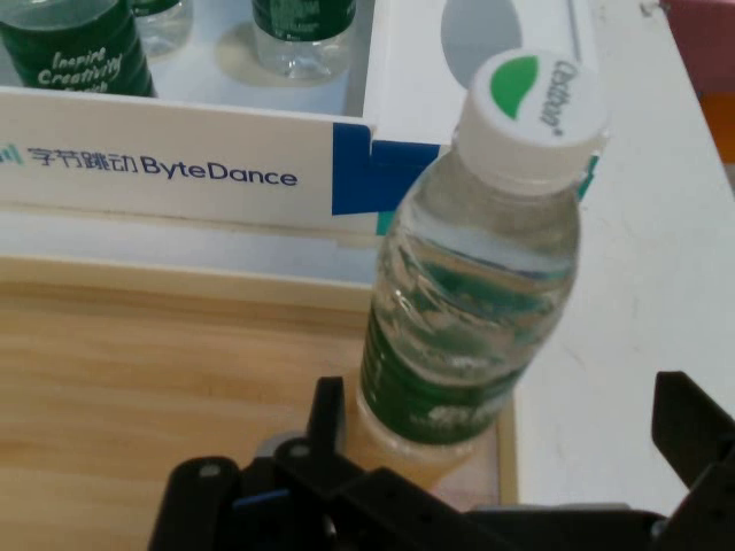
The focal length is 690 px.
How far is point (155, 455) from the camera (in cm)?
29.7
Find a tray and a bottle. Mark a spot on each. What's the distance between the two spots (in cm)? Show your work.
Tray: pixel (138, 378), depth ≈ 31.5 cm
Bottle: pixel (482, 299), depth ≈ 19.1 cm
Offset across the image ≈ 14.1 cm
Depth offset = 31.5 - 19.1 = 12.4 cm
Distance = √(offset across the image² + depth offset²) = √(14.1² + 12.4²) = 18.8 cm
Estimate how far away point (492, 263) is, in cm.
18.3
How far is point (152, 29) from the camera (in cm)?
40.2
